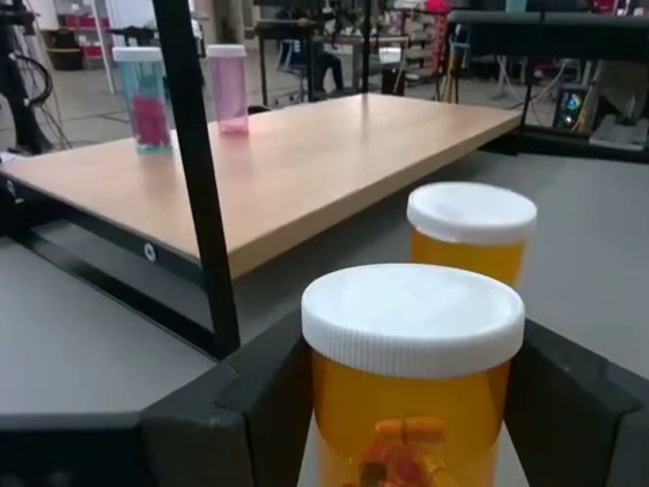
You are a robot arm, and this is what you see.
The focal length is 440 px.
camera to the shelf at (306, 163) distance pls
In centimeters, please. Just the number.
27.4
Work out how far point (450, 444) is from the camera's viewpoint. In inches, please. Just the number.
2.9
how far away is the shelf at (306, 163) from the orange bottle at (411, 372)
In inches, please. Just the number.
8.6
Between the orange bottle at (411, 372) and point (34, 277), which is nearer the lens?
orange bottle at (411, 372)
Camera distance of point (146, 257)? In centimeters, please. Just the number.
18.7
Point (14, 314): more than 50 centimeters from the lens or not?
no
